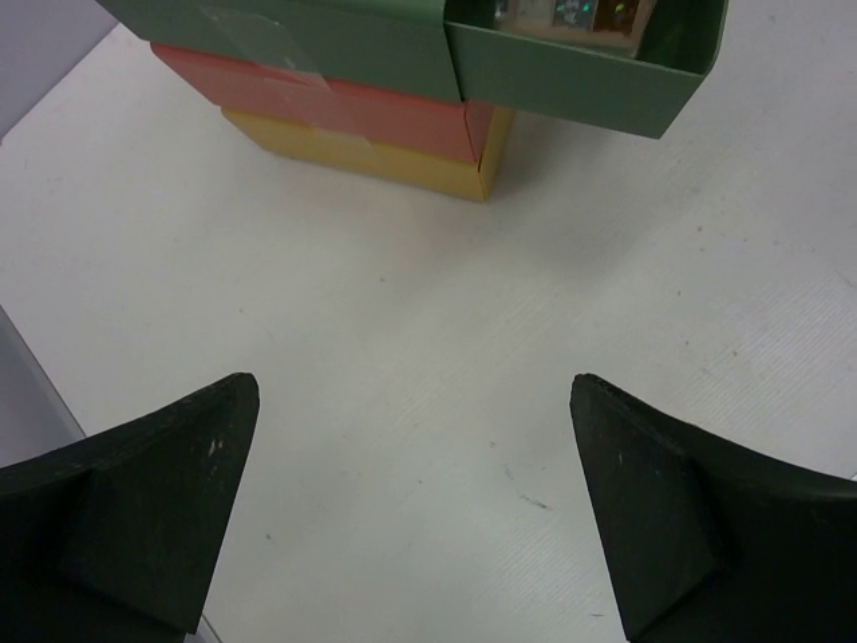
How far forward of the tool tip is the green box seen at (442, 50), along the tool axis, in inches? 5.8 in
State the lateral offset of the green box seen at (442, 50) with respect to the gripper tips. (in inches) right 0.4 in
